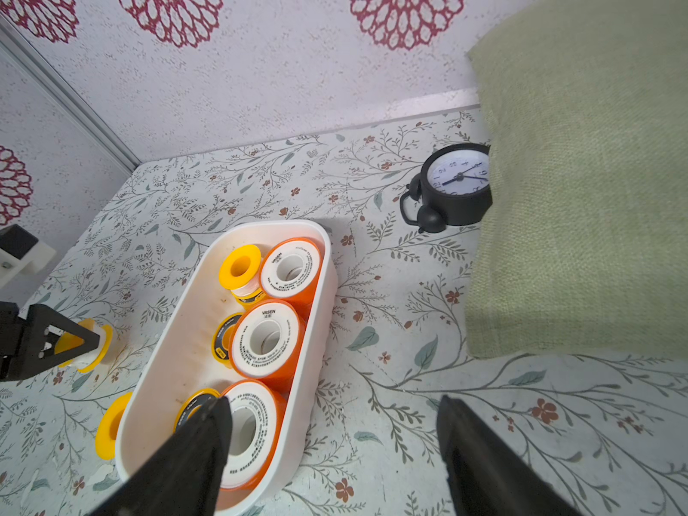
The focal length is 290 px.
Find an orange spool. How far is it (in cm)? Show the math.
Pixel: (291, 265)
Endpoints: (282, 299), (299, 238)
Size in pixels = sqrt((299 - 282)**2 + (299 - 238)**2) = 63 px
True size ~ 7.0 cm
Distance = focal length * true size / size in pixels = 290 * 7.0 / 63 = 32.2 cm
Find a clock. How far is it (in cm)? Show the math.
Pixel: (449, 183)
Endpoints: (443, 148), (447, 225)
Size in pixels = sqrt((447 - 443)**2 + (225 - 148)**2) = 77 px
True size ~ 8.9 cm
Distance = focal length * true size / size in pixels = 290 * 8.9 / 77 = 33.5 cm
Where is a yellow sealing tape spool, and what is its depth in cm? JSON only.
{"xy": [108, 427], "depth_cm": 30.1}
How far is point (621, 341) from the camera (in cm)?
16.9
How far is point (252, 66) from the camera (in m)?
0.520
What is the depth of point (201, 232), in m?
0.488
